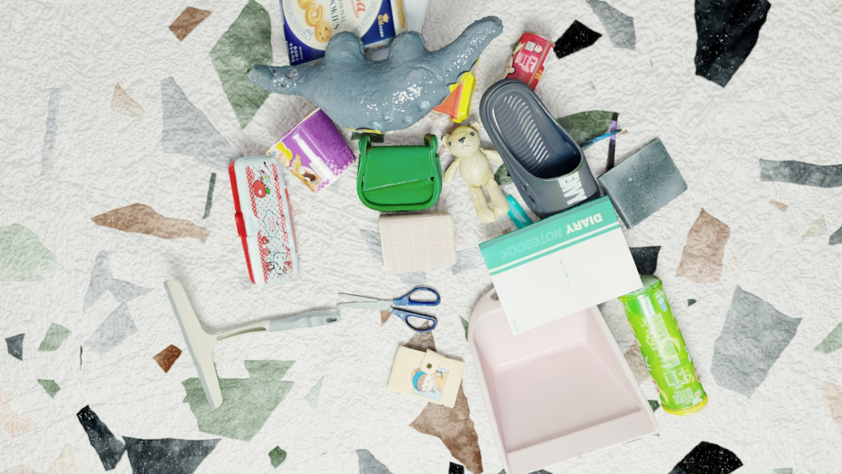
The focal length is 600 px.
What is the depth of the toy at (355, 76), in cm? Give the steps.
Edge pixels: (247, 71), (488, 45)
True span parallel to the image plane ≈ 33.2 cm
Span in pixels = sqrt((488 - 247)^2 + (71 - 45)^2) = 242 px
Depth = focal length * true span / span in pixels = 600 * 33.2 / 242 = 82.3 cm
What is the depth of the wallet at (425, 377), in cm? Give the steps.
Edge pixels: (392, 366), (460, 385)
True span parallel to the image plane ≈ 11.6 cm
Span in pixels = sqrt((460 - 392)^2 + (385 - 366)^2) = 71 px
Depth = focal length * true span / span in pixels = 600 * 11.6 / 71 = 98.0 cm
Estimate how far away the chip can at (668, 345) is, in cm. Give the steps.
Edge pixels: (640, 277), (694, 413)
True span parallel to the image plane ≈ 23.1 cm
Span in pixels = sqrt((694 - 640)^2 + (413 - 277)^2) = 146 px
Depth = focal length * true span / span in pixels = 600 * 23.1 / 146 = 94.9 cm
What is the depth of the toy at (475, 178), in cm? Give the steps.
Edge pixels: (444, 133), (494, 221)
True span parallel to the image plane ≈ 15.4 cm
Span in pixels = sqrt((494 - 444)^2 + (221 - 133)^2) = 101 px
Depth = focal length * true span / span in pixels = 600 * 15.4 / 101 = 91.5 cm
